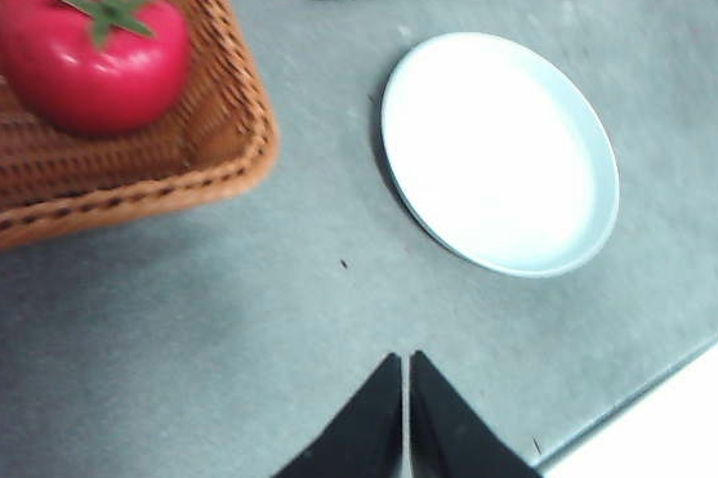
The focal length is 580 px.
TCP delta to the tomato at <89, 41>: left 13.5 cm, up 5.8 cm, forward 15.6 cm
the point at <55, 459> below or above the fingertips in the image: below
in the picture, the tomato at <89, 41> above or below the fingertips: above
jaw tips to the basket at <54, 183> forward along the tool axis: 17.6 cm
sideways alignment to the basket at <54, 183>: left 17.5 cm
